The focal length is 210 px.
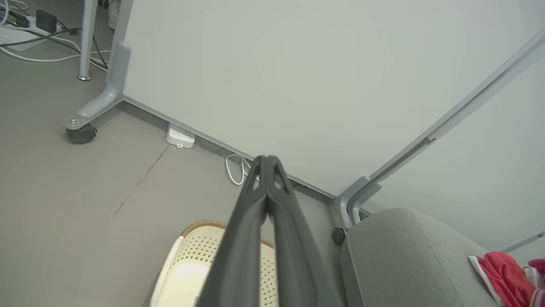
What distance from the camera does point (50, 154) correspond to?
0.490 meters

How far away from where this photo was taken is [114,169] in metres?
0.558

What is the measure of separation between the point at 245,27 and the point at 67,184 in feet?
1.900

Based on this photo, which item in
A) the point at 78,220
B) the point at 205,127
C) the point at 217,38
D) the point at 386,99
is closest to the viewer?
the point at 78,220

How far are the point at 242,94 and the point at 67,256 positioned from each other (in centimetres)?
55.6

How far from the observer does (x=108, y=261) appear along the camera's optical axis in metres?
0.413

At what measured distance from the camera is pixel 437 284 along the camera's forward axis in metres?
0.429

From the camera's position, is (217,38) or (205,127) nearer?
(217,38)

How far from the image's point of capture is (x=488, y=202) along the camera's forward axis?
0.938 m

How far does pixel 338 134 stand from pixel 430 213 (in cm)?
70.3

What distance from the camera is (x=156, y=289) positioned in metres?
0.286

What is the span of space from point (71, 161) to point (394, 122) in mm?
954

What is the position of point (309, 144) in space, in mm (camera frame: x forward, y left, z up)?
(757, -137, 11)

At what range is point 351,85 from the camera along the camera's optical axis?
627 millimetres

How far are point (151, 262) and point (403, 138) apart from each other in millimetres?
843

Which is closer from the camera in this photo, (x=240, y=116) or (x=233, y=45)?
(x=233, y=45)

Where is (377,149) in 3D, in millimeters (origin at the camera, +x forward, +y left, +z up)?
(764, -391, -6)

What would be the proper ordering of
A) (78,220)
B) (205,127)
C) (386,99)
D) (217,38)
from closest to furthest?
(78,220)
(217,38)
(386,99)
(205,127)

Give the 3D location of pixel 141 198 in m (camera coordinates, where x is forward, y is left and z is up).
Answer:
(0.544, 0.345, -0.134)

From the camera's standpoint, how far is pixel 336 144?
2.477 feet

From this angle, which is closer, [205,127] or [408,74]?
[408,74]

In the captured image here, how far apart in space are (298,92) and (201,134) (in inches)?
14.53

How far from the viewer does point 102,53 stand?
87.1 centimetres
